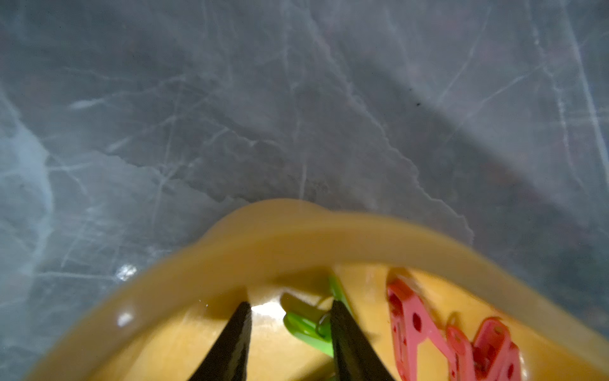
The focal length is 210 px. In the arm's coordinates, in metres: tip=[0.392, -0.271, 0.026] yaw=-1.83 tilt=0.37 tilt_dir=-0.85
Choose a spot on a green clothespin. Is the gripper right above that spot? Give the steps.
Green clothespin: at (311, 331)
Where the gripper would land: (294, 311)
Offset right in the image ≈ 0.007 m
Offset up in the image ≈ -0.007 m
Image right, in the arm's axes = (cos(yaw), sin(yaw)) = (cos(-1.83), sin(-1.83)) = (-0.256, -0.967)
Image up, in the arm's axes = (-sin(yaw), cos(yaw)) = (0.967, -0.256)
Move = offset right × image right + offset up × image up = 0.007 × (-0.256, -0.967) + (-0.007) × (0.967, -0.256) = (-0.009, -0.005) m
Target = tip + move = (0.392, -0.271) + (-0.009, -0.005) = (0.383, -0.276) m
Distance to move = √((-0.009)² + (-0.005)²) = 0.010 m
Lined up (within 0.02 m)? 0.010 < 0.02, so yes
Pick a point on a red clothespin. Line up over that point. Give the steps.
Red clothespin: at (413, 326)
Where the gripper would land: (294, 311)
Offset right in the image ≈ 0.057 m
Offset up in the image ≈ -0.011 m
Image right, in the arm's axes = (cos(yaw), sin(yaw)) = (cos(-1.83), sin(-1.83)) = (-0.256, -0.967)
Image up, in the arm's axes = (-sin(yaw), cos(yaw)) = (0.967, -0.256)
Move = offset right × image right + offset up × image up = 0.057 × (-0.256, -0.967) + (-0.011) × (0.967, -0.256) = (-0.025, -0.052) m
Target = tip + move = (0.392, -0.271) + (-0.025, -0.052) = (0.367, -0.323) m
Distance to move = √((-0.025)² + (-0.052)²) = 0.058 m
Already lined up (within 0.02 m)? 0.058 ≥ 0.02, so no
